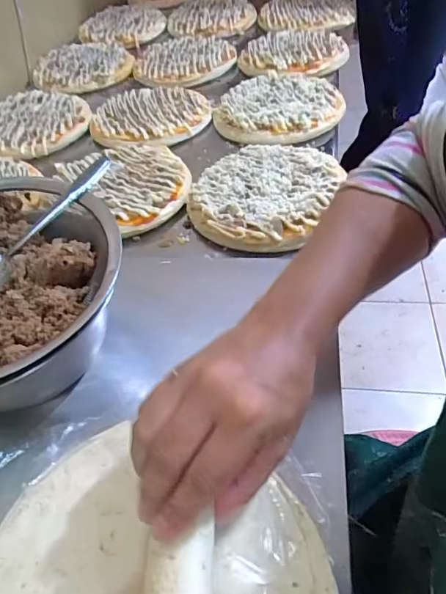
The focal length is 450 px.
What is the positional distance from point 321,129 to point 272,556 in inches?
22.95

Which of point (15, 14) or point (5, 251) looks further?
point (15, 14)

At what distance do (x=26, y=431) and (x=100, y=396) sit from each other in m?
0.071

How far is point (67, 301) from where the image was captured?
33.7 centimetres

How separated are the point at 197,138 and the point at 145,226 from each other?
0.225m

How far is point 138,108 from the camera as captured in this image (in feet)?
2.484

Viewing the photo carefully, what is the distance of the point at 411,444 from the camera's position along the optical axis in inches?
17.65

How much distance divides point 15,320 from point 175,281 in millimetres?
180

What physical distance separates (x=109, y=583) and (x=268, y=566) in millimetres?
85

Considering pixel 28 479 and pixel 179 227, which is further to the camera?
pixel 179 227

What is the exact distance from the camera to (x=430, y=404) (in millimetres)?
1116

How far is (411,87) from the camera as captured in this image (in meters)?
1.117

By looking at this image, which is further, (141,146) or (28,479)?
(141,146)

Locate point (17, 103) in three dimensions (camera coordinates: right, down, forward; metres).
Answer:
(-0.357, -0.337, 0.790)

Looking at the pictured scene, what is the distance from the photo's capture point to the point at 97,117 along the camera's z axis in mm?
752

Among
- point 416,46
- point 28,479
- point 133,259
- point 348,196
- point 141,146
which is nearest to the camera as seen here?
point 28,479

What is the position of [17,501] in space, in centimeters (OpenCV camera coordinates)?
(-12.5, 12.4, 27.5)

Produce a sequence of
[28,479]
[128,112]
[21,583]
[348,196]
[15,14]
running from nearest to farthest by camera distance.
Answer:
[21,583], [28,479], [348,196], [128,112], [15,14]

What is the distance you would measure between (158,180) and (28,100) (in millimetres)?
376

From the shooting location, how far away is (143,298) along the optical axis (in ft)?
1.556

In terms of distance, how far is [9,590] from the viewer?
0.241m

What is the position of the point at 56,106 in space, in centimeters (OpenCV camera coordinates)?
(-28.7, -32.9, 78.3)

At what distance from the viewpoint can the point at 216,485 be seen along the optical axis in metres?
0.210
